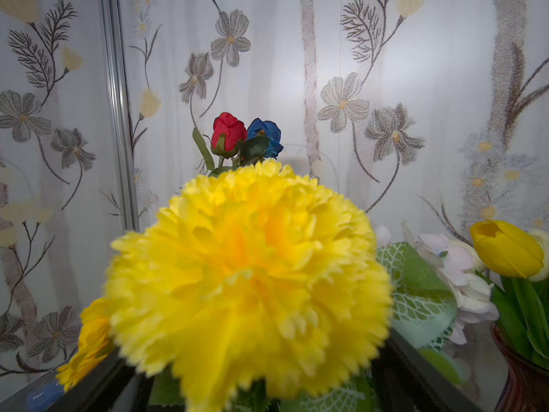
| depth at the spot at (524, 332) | 247 mm |
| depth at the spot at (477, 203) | 403 mm |
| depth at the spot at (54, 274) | 520 mm |
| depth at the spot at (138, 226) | 691 mm |
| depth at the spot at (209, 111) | 559 mm |
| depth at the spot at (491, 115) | 381 mm |
